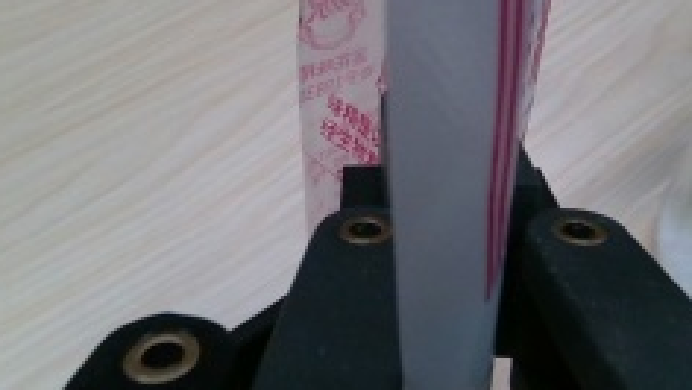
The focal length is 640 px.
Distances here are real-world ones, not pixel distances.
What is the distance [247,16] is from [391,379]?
13.66 inches

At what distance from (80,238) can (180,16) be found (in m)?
0.15

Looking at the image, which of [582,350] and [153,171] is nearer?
[582,350]

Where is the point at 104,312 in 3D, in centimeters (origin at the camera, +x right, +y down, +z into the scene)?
(-9.9, 4.8, 27.5)

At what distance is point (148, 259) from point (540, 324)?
24.0cm

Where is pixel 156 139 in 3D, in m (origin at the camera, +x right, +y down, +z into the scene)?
(-0.095, -0.029, 0.327)

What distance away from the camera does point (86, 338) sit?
0.27 meters

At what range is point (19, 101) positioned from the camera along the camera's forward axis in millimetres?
349

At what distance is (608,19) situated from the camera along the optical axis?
354 mm

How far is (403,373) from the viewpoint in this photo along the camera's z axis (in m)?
0.06

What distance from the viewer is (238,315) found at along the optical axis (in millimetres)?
269

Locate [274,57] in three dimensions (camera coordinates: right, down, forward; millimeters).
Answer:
(-40, -77, 355)

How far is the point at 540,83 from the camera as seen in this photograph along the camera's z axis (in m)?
0.33

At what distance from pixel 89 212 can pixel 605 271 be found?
0.909ft

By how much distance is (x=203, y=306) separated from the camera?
0.27m

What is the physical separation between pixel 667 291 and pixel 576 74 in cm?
29.1

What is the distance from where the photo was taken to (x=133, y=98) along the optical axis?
1.128ft

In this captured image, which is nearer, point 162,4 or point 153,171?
point 153,171

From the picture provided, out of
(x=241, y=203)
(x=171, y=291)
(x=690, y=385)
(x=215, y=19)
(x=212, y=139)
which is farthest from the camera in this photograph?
(x=215, y=19)

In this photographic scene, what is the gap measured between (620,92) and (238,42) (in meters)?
0.21

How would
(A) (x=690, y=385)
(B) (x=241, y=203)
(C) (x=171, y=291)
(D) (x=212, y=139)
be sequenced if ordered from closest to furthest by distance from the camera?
(A) (x=690, y=385) < (C) (x=171, y=291) < (B) (x=241, y=203) < (D) (x=212, y=139)

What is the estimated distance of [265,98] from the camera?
33.7 centimetres

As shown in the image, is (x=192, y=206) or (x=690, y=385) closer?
(x=690, y=385)
